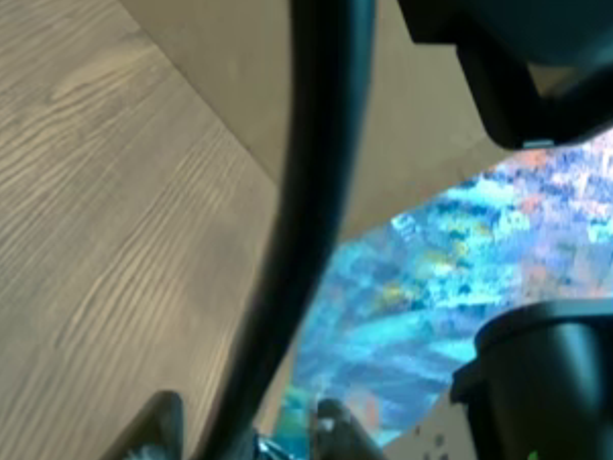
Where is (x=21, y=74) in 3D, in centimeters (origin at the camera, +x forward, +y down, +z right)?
(66.3, -16.3, -29.9)

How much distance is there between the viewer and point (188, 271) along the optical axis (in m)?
0.740

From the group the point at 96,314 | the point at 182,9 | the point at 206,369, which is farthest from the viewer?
the point at 182,9

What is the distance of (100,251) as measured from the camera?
25.41 inches

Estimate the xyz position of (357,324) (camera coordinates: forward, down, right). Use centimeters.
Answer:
(112.5, 15.6, 8.2)

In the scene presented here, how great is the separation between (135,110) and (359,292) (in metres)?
0.485

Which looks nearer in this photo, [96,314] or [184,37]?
[96,314]

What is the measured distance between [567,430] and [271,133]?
2.307 feet

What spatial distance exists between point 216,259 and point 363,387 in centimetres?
52.4

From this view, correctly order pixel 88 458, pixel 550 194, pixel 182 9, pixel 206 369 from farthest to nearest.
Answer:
1. pixel 550 194
2. pixel 182 9
3. pixel 206 369
4. pixel 88 458

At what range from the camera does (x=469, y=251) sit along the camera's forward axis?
100.7cm

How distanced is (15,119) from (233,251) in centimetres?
30.7

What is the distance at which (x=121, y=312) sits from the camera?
634 mm

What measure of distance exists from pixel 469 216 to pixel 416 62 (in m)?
0.263

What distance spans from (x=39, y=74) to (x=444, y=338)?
2.461 feet

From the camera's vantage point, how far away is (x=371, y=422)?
4.117 ft

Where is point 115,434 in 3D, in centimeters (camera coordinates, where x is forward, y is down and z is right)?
(56.9, 17.6, -16.6)

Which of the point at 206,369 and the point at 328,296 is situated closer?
the point at 206,369

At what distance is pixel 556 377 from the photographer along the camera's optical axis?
0.304 m

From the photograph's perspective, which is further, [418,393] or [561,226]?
[418,393]

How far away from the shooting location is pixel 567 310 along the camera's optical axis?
323mm

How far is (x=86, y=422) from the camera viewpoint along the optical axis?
551 millimetres

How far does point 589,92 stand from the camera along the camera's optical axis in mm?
88
